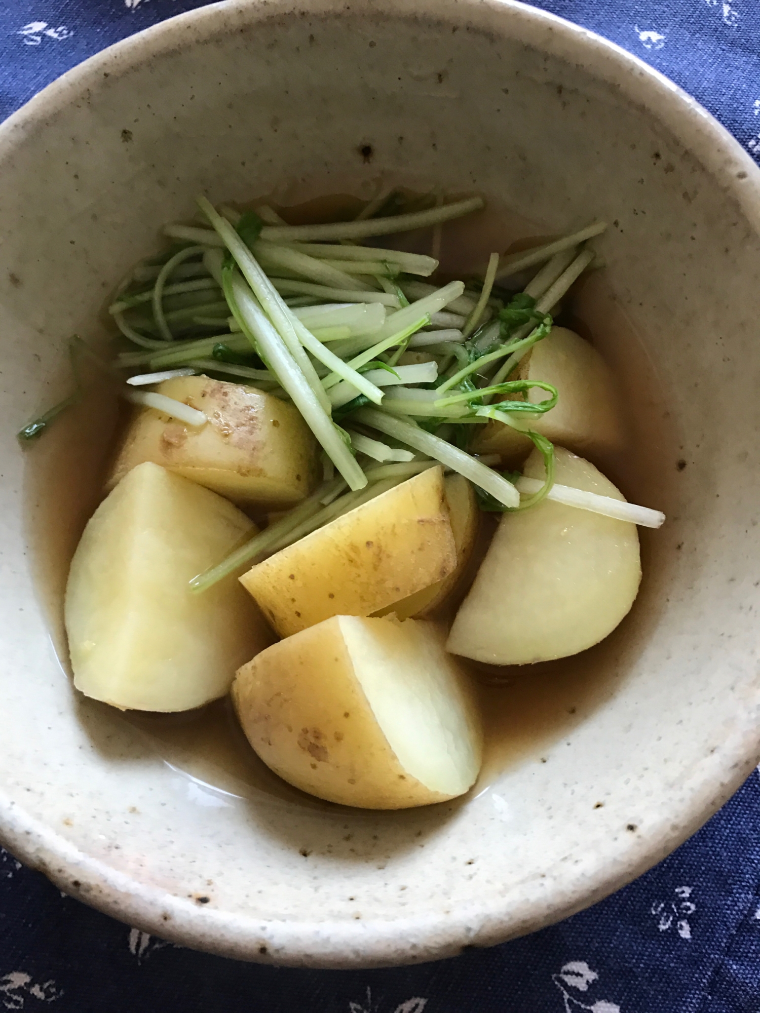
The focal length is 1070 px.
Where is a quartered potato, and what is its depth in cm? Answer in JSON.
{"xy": [364, 713], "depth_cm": 18.3}
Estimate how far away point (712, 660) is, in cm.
18.1
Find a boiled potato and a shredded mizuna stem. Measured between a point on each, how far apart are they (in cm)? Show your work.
Boiled potato: at (156, 595), depth: about 20.0 cm
Shredded mizuna stem: at (371, 225), depth: about 22.0 cm
Gap in the image plane: about 8.4 cm
Depth gap = 22.0 - 20.0 = 2.0 cm
Total distance = sqrt(gap in the image plane^2 + depth gap^2) = sqrt(8.4^2 + 2.0^2) = 8.6 cm
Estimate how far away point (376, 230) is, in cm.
22.0
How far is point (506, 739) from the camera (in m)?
0.208
